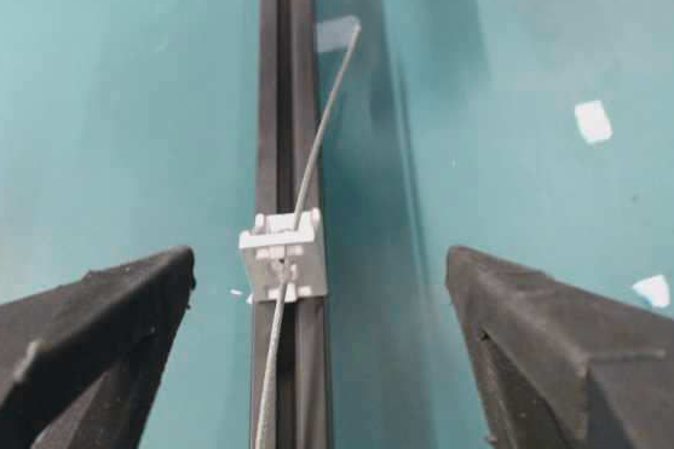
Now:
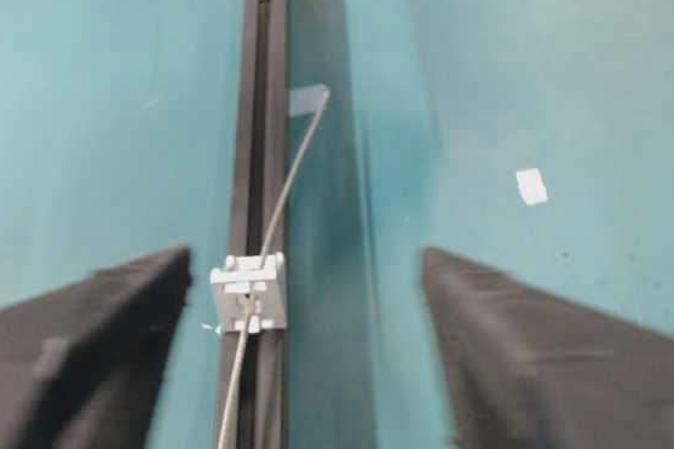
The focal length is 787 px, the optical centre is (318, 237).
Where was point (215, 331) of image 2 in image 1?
[247, 300]
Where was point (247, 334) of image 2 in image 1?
[283, 305]
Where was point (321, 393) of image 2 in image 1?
[366, 364]
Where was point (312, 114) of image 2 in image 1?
[343, 50]
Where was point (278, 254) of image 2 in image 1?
[314, 211]
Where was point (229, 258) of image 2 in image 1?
[258, 218]
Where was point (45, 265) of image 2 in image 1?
[56, 229]
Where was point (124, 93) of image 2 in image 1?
[134, 36]
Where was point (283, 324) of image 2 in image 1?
[323, 291]
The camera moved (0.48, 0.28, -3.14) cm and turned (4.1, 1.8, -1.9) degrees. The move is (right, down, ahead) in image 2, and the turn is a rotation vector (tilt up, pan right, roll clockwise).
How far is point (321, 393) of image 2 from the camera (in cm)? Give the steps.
Same point in image 1: (366, 364)
Lens distortion: small
Corrected for the turn = (366, 364) rotated by (-4.1, -1.8, 1.9) degrees = (336, 423)
Parallax in y = 423 - 393 = 30 px
Pixels from centre = 423 - 237 = 186 px
Depth = (focal length × move down - pixels from centre × move ahead) / parallax = (787 × 0.28 - 186 × (-3.14)) / 30 = (220.36 - (-584.04)) / 30 = 804.4 / 30 = 26.8 cm
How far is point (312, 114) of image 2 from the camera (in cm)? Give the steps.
Same point in image 1: (343, 50)
Lens distortion: small
Corrected for the turn = (343, 50) rotated by (-4.1, -1.8, 1.9) degrees = (323, 109)
Parallax in x = 323 - 312 = 11 px
Pixels from centre = 323 - 318 = 5 px
Depth = (focal length × move right - pixels from centre × move ahead) / parallax = (787 × 0.48 - 5 × (-3.14)) / 11 = (377.76 - (-15.7)) / 11 = 393.46 / 11 = 35.8 cm
